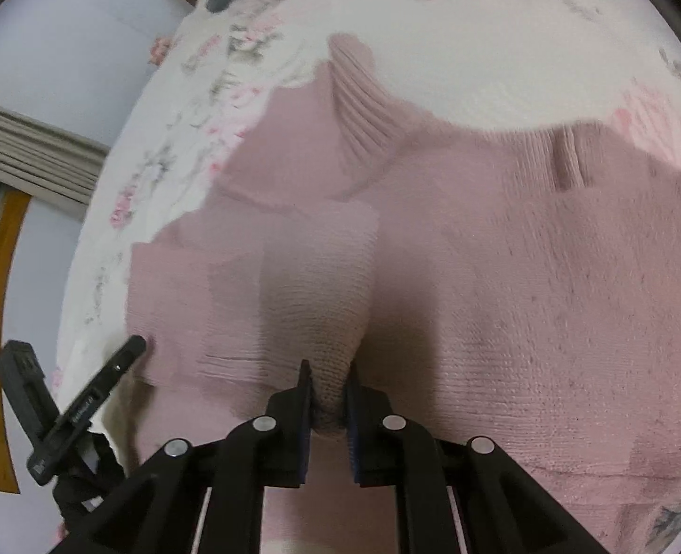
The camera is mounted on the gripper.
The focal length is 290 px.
depth reading for the spot at pixel column 118, row 458: 9.3 inches.
the spot at pixel column 488, row 151 z-depth: 5.0 inches.
farther from camera (the spot at pixel column 304, row 388 vs the spot at pixel column 425, row 116): The spot at pixel column 425, row 116.
viewer distance to the spot at pixel column 415, row 396: 4.8 inches.
